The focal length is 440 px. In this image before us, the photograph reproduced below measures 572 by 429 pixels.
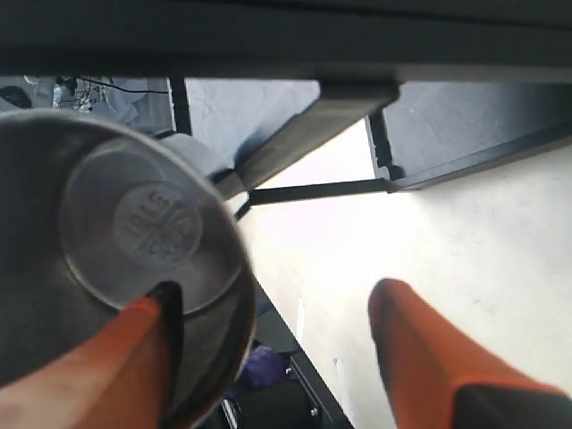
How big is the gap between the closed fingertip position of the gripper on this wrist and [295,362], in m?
0.509

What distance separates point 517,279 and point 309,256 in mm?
318

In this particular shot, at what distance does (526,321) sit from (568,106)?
12.9 centimetres

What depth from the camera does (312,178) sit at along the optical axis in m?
0.540

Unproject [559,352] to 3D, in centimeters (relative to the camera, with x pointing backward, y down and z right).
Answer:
(-24.9, 8.7, 15.4)

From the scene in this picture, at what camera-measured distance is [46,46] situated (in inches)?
3.05

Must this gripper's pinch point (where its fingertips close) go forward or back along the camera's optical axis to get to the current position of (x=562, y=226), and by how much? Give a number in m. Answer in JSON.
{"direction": "forward", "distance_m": 0.121}

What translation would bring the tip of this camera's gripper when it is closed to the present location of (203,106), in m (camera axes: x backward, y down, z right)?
(-0.150, -0.087, -0.049)

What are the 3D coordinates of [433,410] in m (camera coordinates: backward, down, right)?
(-0.080, 0.038, 0.027)

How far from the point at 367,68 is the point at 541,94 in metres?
0.174

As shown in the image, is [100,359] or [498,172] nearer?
[100,359]

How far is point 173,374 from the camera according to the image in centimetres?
10.7

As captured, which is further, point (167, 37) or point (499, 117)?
point (499, 117)

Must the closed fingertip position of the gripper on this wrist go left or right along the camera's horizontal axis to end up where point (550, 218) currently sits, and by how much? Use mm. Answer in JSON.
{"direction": "right", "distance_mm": 148}

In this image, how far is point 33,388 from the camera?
0.067m

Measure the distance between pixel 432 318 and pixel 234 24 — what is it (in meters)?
0.073

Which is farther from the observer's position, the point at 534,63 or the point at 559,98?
the point at 559,98

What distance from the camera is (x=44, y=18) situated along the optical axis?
77 millimetres

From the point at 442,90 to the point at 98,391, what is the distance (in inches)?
11.27

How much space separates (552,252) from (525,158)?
55 millimetres

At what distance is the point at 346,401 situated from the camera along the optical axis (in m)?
0.504

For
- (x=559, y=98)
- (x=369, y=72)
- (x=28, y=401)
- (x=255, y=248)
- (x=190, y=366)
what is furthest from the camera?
(x=255, y=248)

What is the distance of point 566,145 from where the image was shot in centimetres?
23.3

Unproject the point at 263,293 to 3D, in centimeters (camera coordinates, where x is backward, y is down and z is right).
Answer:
(-76.6, 16.9, -3.8)

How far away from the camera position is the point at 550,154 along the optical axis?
244 millimetres

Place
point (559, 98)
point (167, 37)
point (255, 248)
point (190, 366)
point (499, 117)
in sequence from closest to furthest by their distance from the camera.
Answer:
1. point (167, 37)
2. point (190, 366)
3. point (559, 98)
4. point (499, 117)
5. point (255, 248)

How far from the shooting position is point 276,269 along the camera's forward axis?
69.8cm
